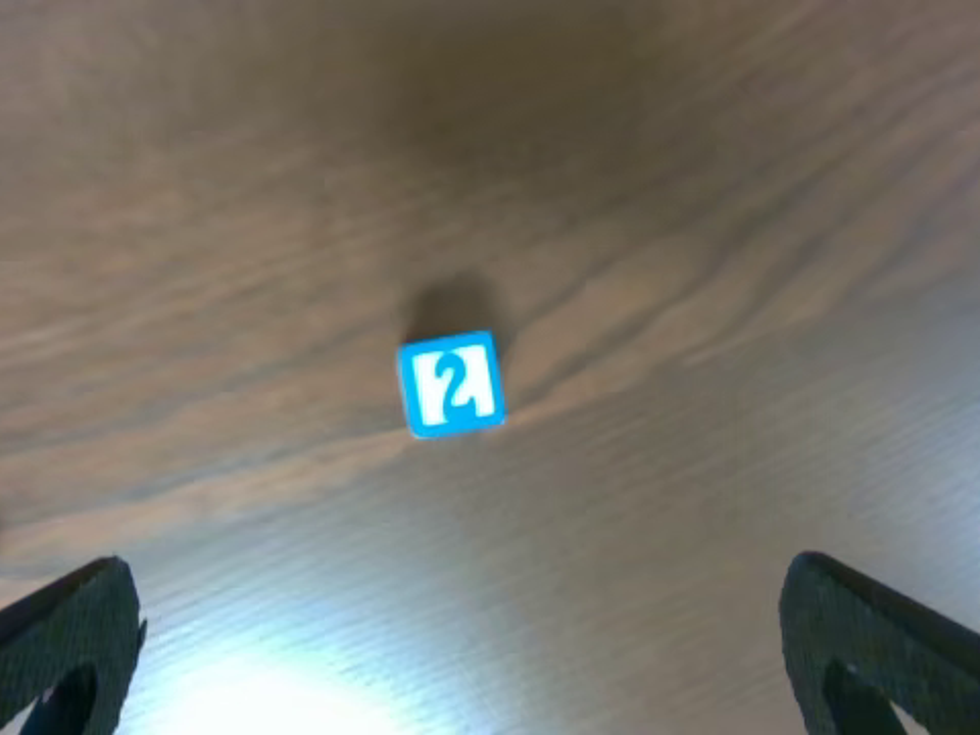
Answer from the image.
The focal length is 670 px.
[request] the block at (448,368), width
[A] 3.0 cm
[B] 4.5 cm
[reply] A
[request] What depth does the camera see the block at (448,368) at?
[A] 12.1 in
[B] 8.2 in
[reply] B
